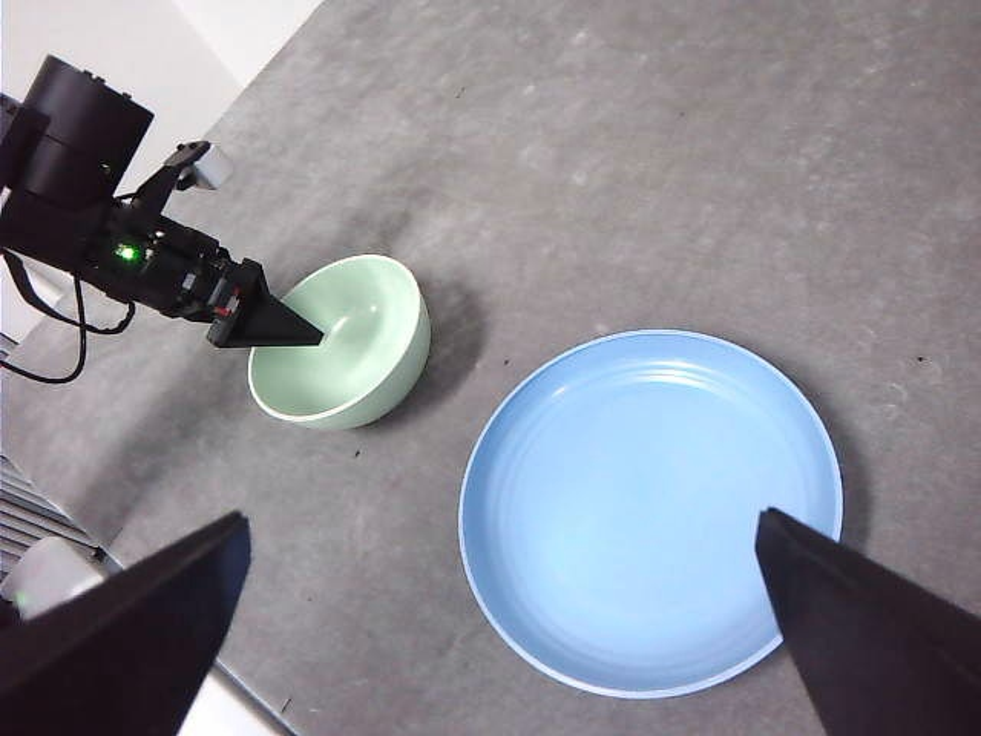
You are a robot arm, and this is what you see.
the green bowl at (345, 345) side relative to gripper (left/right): left
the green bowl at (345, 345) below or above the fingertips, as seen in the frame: above
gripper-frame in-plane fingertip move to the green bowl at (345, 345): 121 millimetres left, 105 millimetres down
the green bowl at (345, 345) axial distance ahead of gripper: 396 millimetres
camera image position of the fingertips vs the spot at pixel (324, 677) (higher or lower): higher
